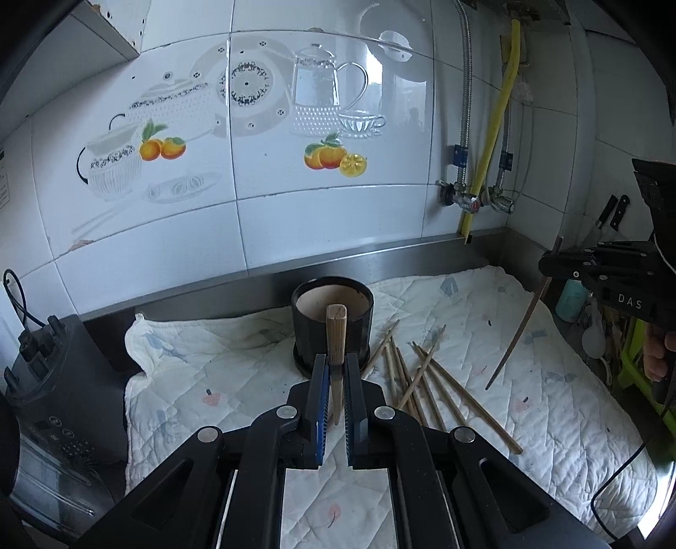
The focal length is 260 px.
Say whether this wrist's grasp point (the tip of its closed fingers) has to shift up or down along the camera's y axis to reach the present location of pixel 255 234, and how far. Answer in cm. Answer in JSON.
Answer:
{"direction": "up", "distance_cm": 12.1}

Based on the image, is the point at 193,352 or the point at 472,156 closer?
the point at 193,352

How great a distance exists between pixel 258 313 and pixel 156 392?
0.211m

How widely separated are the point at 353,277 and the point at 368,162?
0.192 m

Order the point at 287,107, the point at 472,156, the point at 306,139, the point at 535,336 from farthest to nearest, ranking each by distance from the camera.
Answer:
1. the point at 472,156
2. the point at 535,336
3. the point at 306,139
4. the point at 287,107

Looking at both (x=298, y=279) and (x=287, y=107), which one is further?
(x=298, y=279)

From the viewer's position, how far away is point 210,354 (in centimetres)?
37.2

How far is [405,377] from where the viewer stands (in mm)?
351

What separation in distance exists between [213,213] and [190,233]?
0.044m

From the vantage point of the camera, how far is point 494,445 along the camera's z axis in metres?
0.246

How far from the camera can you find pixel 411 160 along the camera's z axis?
0.394 m

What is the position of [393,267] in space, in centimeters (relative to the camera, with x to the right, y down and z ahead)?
(10.1, -4.7, 46.5)

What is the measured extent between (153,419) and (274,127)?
1.420ft

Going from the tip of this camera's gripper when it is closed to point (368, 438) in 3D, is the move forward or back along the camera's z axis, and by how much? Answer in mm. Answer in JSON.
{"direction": "back", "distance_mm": 60}

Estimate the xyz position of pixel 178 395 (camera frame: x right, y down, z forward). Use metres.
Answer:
(-0.233, 0.149, 0.305)

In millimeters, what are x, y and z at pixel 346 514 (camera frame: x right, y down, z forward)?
(8, 228, 197)

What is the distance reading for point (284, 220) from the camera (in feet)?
1.206

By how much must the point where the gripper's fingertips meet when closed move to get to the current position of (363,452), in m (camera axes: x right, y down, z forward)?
(0.007, 0.011, -0.066)

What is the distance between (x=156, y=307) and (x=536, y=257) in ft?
2.626

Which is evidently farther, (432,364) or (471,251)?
(471,251)

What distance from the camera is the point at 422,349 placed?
393 mm

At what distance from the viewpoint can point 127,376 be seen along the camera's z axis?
30.4 cm

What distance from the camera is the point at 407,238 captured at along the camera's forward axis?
0.482 m

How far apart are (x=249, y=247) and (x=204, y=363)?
0.639 feet

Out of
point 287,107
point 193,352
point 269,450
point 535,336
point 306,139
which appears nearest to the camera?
point 269,450

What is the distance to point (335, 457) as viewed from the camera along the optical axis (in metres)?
0.256

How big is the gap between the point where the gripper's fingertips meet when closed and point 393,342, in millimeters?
294
